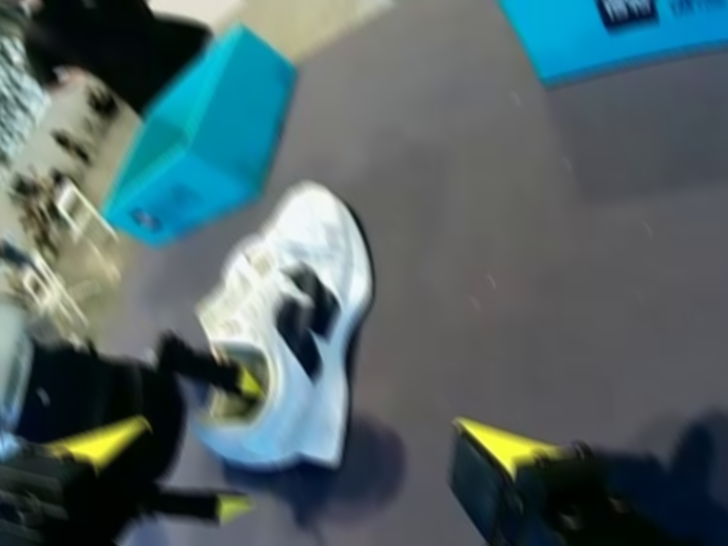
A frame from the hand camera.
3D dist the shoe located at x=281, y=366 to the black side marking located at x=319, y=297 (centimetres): 7.4
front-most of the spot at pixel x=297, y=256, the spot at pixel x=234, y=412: spot at pixel x=234, y=412
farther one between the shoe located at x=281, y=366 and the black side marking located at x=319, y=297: black side marking
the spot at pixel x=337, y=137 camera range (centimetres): 52.7
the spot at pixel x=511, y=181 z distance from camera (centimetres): 34.0
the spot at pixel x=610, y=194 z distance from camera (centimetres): 27.8
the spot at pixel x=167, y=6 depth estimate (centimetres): 460.7
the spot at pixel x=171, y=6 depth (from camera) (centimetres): 461.8
